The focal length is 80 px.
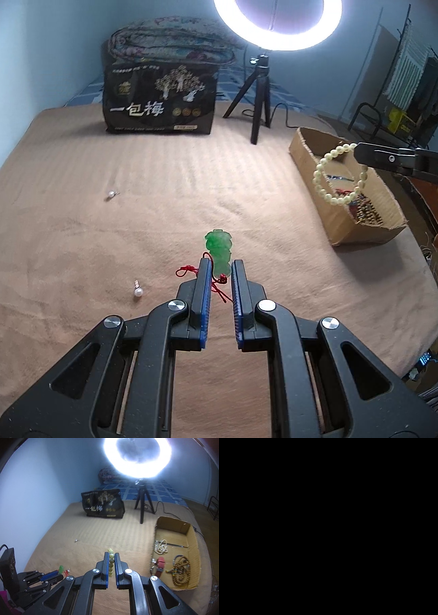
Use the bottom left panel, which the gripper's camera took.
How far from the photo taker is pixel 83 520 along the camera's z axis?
48.4cm

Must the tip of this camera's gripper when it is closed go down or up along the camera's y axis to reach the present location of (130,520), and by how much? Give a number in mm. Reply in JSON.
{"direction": "up", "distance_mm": 98}

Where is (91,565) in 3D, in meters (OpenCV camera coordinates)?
(-0.064, 0.117, 0.275)

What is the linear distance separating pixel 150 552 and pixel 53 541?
1.608ft

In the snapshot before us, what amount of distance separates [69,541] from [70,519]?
0.22 m

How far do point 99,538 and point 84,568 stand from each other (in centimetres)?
14.1

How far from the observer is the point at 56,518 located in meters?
0.57

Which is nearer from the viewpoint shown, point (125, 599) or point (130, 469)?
point (125, 599)

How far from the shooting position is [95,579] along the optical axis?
0.226 ft

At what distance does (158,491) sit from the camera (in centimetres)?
64.1

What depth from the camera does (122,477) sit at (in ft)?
3.02

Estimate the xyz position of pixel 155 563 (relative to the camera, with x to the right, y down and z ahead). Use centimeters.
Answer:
(13.4, 9.1, 21.0)

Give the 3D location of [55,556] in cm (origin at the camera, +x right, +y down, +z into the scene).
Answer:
(-26.0, 11.5, 33.0)

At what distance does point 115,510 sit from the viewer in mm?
402

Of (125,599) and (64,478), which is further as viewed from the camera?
(64,478)

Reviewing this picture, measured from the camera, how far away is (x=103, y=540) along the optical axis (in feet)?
1.14

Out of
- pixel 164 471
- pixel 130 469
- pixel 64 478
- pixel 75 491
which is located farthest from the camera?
pixel 164 471

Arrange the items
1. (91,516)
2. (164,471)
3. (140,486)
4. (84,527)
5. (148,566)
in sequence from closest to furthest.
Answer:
(148,566) → (140,486) → (84,527) → (91,516) → (164,471)

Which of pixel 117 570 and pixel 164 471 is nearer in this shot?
pixel 117 570

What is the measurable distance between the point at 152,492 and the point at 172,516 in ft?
1.32

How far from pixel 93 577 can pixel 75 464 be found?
0.95 m

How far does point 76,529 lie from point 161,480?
1.40m

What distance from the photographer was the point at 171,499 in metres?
0.52

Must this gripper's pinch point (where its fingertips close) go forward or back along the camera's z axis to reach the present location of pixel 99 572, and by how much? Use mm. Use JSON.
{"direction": "back", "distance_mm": 54}

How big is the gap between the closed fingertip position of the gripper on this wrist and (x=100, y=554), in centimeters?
18.3

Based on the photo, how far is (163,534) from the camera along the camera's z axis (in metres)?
0.29

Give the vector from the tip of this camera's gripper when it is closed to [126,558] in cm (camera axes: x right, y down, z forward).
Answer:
(5.5, 5.1, 14.1)
